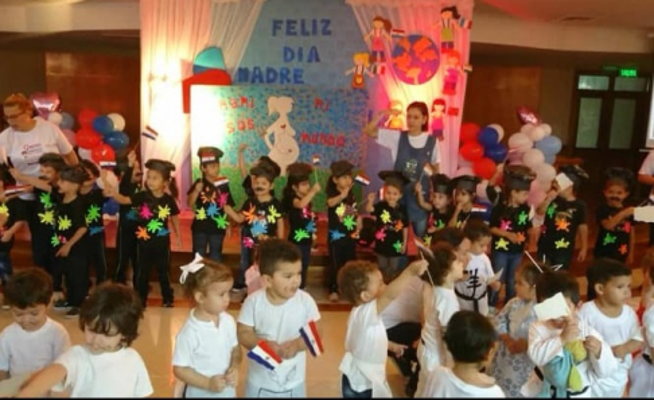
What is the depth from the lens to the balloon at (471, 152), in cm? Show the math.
Opposite edges: (459, 151), (484, 151)
True span across the view ≈ 25.0 cm
Span in pixels = 484 − 459 = 25 px
Focal length ≈ 650 px
Distance from the camera = focal length × true span ÷ span in pixels = 650 × 25.0 ÷ 25 = 650.0 cm
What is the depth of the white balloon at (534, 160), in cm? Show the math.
Opposite edges: (521, 159), (544, 159)
True span across the view ≈ 22.2 cm
Span in pixels = 544 − 521 = 23 px
Distance from the camera = focal length × true span ÷ span in pixels = 650 × 22.2 ÷ 23 = 627.4 cm
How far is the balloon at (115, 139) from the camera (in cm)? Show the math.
Opposite edges: (103, 139), (129, 139)
True span across the view ≈ 26.5 cm
Span in pixels = 129 − 103 = 26 px
Distance from the camera = focal length × true span ÷ span in pixels = 650 × 26.5 ÷ 26 = 662.5 cm
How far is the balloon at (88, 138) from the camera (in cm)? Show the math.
Opposite edges: (74, 138), (101, 138)
True span across the view ≈ 27.6 cm
Span in pixels = 101 − 74 = 27 px
Distance from the camera = focal length × true span ÷ span in pixels = 650 × 27.6 ÷ 27 = 664.4 cm
